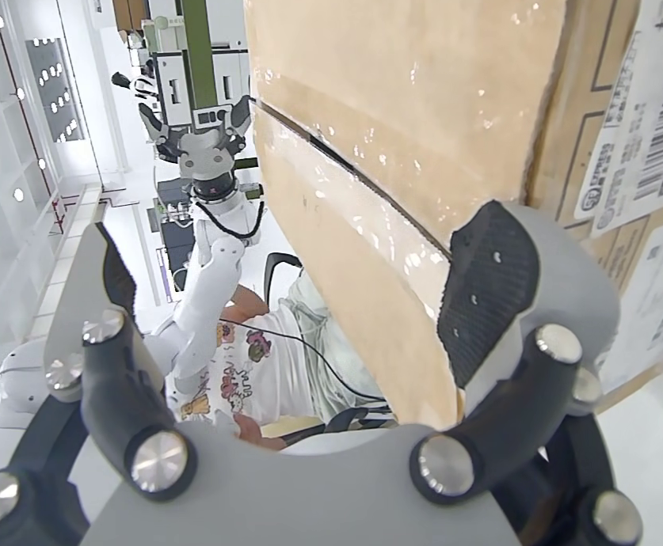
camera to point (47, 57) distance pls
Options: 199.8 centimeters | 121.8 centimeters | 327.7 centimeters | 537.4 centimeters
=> 537.4 centimeters
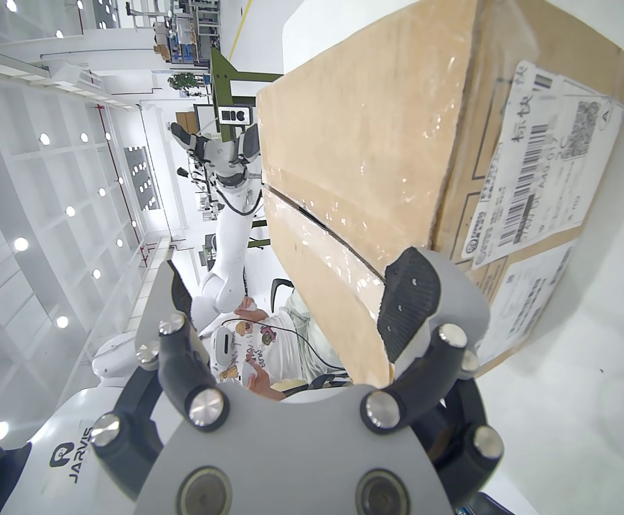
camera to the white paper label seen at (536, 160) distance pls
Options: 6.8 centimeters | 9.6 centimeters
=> 9.6 centimeters
